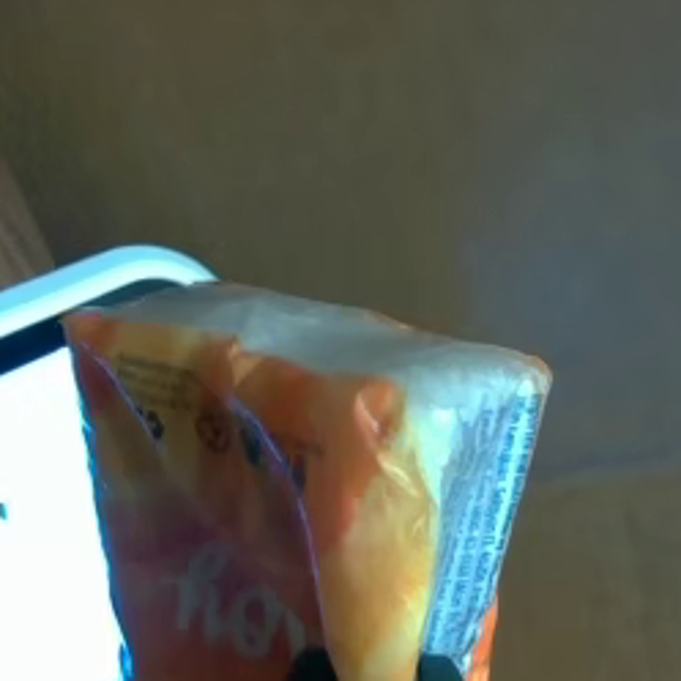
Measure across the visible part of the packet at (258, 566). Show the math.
Physical span ≈ 4.5 cm
Opposite edges: (110, 566), (501, 566)
Span in pixels = 501 − 110 = 391 px
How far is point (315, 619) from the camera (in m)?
0.088
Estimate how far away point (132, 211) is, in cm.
26.3
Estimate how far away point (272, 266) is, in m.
0.247
